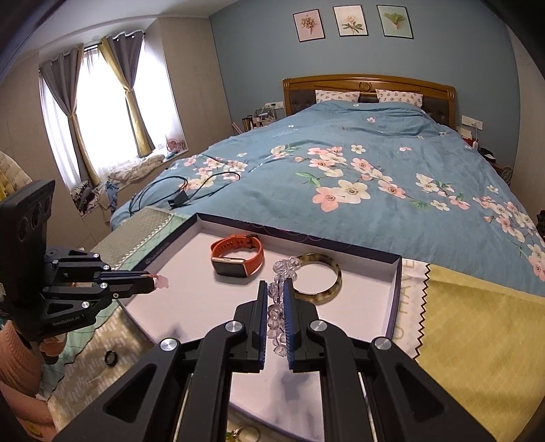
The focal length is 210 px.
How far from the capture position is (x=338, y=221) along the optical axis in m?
0.405

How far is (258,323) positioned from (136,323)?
173 millimetres

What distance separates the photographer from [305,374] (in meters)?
0.145

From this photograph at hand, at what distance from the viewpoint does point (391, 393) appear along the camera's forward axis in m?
0.042

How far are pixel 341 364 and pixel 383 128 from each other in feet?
4.773

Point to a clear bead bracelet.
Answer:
[276,316]

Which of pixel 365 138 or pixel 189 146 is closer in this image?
pixel 365 138

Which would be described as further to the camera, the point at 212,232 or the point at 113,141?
the point at 113,141

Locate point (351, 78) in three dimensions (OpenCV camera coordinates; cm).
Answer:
(75.5, -152.6, 149.8)

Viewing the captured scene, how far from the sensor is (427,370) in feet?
0.376

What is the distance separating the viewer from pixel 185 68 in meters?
1.739

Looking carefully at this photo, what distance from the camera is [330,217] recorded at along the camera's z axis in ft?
1.367

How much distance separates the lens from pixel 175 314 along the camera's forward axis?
0.211 m

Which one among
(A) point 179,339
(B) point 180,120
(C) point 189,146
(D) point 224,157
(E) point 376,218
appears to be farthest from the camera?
(C) point 189,146

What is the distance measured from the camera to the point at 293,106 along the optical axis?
198.2 cm

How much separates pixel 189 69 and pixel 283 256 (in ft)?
9.047

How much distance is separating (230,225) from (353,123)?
121.4 cm

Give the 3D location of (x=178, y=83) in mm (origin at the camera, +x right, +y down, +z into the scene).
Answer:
(-1106, -1769, 1770)
